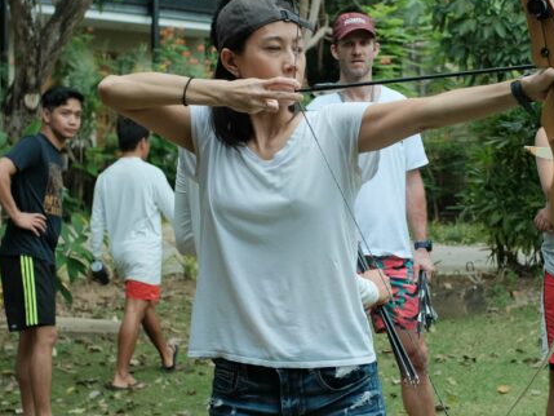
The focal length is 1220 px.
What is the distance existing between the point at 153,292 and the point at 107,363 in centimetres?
108

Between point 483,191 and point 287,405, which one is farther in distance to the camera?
point 483,191

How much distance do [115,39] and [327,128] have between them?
68.5ft

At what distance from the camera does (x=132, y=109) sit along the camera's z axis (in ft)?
9.07

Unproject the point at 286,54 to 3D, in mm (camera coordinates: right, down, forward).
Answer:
(20, -338, 2698)

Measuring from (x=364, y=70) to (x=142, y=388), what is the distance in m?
3.32

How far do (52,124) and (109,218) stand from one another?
151 centimetres

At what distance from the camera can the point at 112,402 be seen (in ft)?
23.6

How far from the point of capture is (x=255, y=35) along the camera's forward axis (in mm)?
2696

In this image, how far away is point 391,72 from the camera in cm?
1377

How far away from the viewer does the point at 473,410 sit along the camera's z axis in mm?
6597

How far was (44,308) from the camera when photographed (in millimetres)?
6139

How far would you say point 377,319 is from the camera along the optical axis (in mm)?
3863

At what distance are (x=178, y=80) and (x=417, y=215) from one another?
8.61 ft

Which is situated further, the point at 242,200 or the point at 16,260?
the point at 16,260

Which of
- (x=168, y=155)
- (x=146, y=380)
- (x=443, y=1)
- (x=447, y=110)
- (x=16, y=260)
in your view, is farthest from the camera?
(x=168, y=155)

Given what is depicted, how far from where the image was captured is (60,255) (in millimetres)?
7712

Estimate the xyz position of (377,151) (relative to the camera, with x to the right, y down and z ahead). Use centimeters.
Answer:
(23, -13, 275)

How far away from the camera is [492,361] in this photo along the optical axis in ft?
26.3

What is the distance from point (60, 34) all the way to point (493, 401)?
173 inches

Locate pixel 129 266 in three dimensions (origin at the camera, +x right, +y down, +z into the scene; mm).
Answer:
(-875, 350, 7431)

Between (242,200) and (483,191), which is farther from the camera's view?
(483,191)

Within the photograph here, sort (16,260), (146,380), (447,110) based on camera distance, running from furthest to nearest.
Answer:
1. (146,380)
2. (16,260)
3. (447,110)
